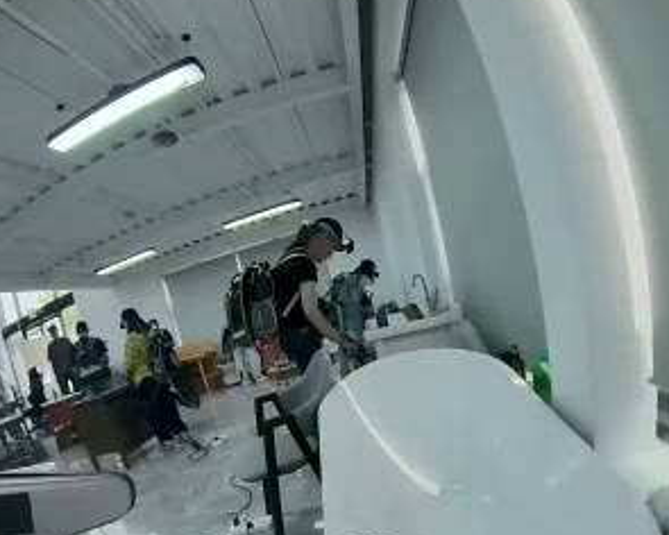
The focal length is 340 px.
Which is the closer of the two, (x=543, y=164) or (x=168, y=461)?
(x=543, y=164)

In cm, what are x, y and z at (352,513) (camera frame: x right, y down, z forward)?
(3.3, 54.4, 63.3)

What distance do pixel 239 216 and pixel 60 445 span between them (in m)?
3.93

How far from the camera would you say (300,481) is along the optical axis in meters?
1.76

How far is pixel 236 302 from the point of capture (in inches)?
74.04

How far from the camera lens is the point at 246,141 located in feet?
11.72

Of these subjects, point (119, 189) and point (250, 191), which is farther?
point (250, 191)

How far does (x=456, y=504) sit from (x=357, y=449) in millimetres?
421

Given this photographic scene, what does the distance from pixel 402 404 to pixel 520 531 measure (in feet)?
2.12

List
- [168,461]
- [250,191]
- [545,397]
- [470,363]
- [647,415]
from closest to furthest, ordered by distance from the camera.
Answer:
[647,415] < [545,397] < [470,363] < [168,461] < [250,191]

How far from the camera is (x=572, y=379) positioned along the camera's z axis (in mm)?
686

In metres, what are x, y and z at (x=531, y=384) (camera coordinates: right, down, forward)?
(0.723, 0.391, 1.077)

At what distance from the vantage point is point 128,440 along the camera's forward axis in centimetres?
271.7

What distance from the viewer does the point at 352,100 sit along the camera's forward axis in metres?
3.09

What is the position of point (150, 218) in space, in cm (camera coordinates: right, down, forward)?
(-245.3, -74.9, 456.1)

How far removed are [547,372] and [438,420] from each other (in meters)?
0.45

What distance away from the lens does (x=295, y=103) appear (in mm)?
2937

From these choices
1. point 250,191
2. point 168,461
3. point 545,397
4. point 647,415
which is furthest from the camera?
point 250,191

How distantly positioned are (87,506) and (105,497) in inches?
0.42

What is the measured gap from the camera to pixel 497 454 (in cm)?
94.5

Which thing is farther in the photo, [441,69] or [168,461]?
[168,461]

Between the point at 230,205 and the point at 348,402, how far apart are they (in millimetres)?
3925

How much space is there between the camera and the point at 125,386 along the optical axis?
2.98 m
